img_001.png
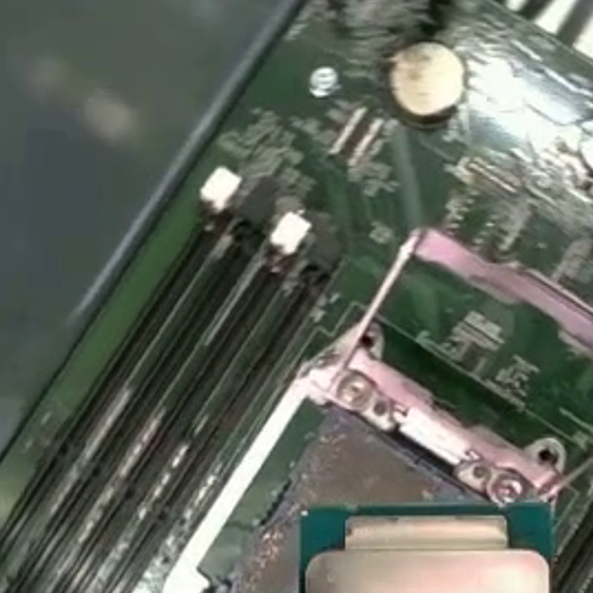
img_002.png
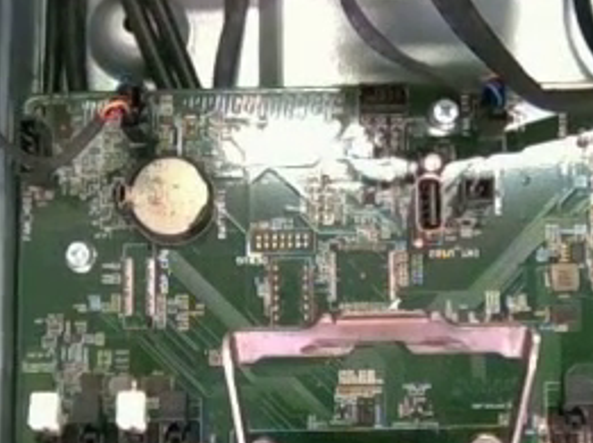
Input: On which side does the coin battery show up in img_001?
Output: right
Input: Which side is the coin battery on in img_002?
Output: left
